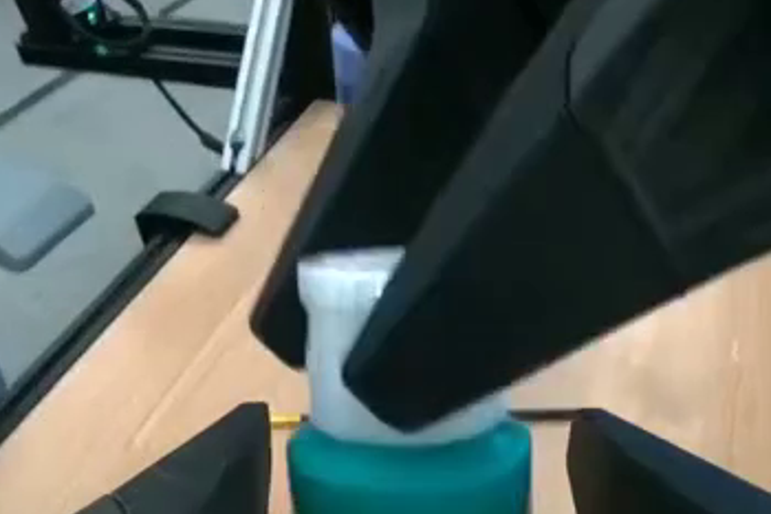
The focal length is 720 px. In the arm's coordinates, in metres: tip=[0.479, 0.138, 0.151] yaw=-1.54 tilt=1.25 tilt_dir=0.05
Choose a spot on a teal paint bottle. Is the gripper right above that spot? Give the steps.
Teal paint bottle: at (410, 501)
Going straight down, the gripper lands at: (433, 484)
Offset right in the picture ~ -0.004 m
Offset up in the picture ~ -0.016 m
Picture right, in the arm's axes = (cos(yaw), sin(yaw)) = (cos(-1.54), sin(-1.54)) = (0.031, -1.000)
Picture up, in the arm's axes = (-sin(yaw), cos(yaw)) = (1.000, 0.031)
Move = offset right * picture right + offset up * picture up = -0.004 * (0.031, -1.000) + (-0.016) * (1.000, 0.031) = (-0.016, 0.004) m
Goal = tip + move = (0.479, 0.138) + (-0.016, 0.004) = (0.463, 0.142) m
Distance to move = sqrt((-0.016)**2 + 0.004**2) = 0.016 m
Lined up (within 0.02 m)? 0.016 < 0.02, so yes
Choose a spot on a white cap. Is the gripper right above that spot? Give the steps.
White cap: at (342, 279)
Going straight down, the gripper lands at: (433, 484)
Offset right in the picture ~ -0.011 m
Offset up in the picture ~ 0.001 m
Picture right, in the arm's axes = (cos(yaw), sin(yaw)) = (cos(-1.54), sin(-1.54)) = (0.031, -1.000)
Picture up, in the arm's axes = (-sin(yaw), cos(yaw)) = (1.000, 0.031)
Move = offset right * picture right + offset up * picture up = -0.011 * (0.031, -1.000) + 0.001 * (1.000, 0.031) = (0.001, 0.011) m
Goal = tip + move = (0.479, 0.138) + (0.001, 0.011) = (0.480, 0.149) m
Distance to move = sqrt(0.001**2 + 0.011**2) = 0.011 m
Lined up (within 0.02 m)? 0.011 < 0.02, so yes
